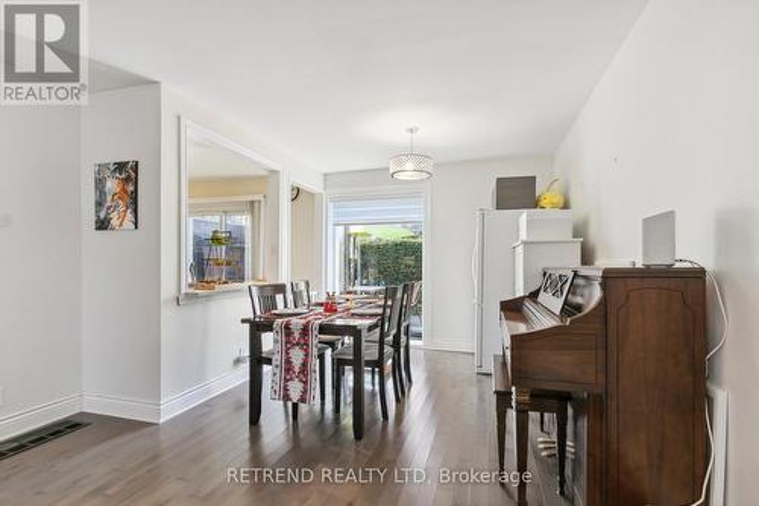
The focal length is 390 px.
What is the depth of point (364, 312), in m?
3.164
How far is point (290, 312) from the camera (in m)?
3.080
